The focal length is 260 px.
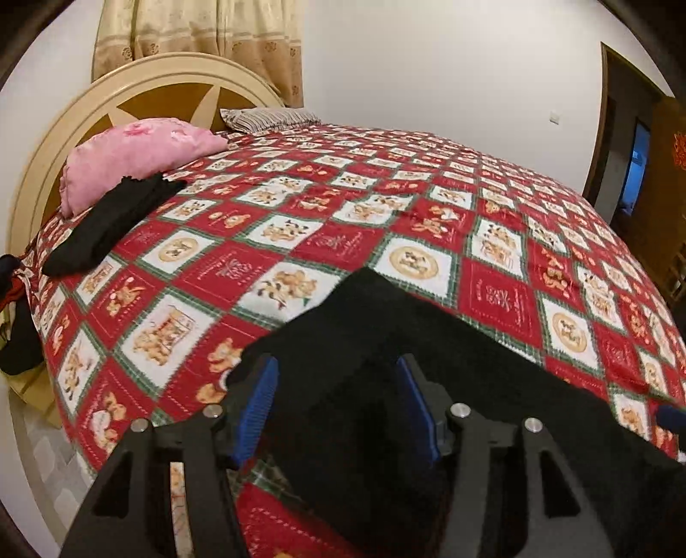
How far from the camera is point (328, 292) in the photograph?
0.227 metres

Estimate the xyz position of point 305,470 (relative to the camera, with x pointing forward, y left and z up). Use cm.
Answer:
(11.7, 1.6, -9.4)

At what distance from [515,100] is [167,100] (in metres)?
2.342

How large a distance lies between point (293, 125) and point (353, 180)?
1080mm

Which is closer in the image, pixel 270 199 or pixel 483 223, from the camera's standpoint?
pixel 483 223

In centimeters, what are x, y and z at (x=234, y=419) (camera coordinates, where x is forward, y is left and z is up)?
(7.3, 3.2, -4.0)

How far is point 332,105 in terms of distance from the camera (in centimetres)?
179.6

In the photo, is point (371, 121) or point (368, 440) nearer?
point (368, 440)

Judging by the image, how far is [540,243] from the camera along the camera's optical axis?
0.327 meters

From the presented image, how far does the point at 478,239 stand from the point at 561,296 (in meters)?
0.139

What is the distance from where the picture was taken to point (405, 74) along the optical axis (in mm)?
1465

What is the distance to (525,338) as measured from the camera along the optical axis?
188 millimetres

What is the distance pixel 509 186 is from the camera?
57.6cm

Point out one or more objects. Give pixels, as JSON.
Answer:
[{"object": "headboard", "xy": [142, 83]}]

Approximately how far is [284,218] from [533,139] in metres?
2.246

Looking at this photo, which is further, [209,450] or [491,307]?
[491,307]

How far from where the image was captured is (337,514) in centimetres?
9.8

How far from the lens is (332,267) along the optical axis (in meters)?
0.258
